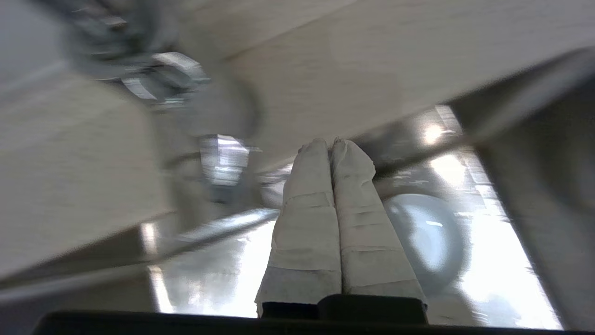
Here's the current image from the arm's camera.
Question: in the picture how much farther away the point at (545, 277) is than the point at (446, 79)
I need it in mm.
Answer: It's 127 mm deeper.

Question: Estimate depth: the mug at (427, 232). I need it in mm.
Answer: Roughly 371 mm.

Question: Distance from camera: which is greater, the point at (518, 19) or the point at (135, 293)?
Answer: The point at (135, 293) is more distant.

